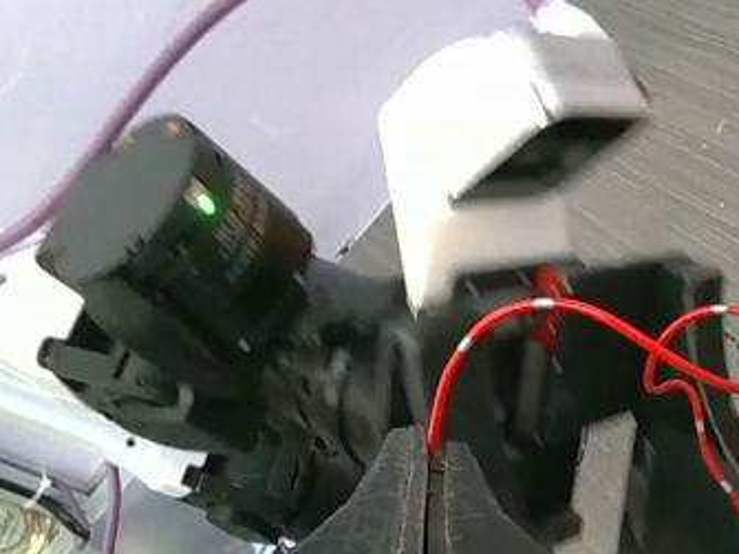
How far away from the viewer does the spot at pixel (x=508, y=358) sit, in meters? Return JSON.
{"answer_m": 0.226}

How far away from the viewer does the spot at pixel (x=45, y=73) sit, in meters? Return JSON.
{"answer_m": 0.698}

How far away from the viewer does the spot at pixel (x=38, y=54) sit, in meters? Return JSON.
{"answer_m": 0.690}

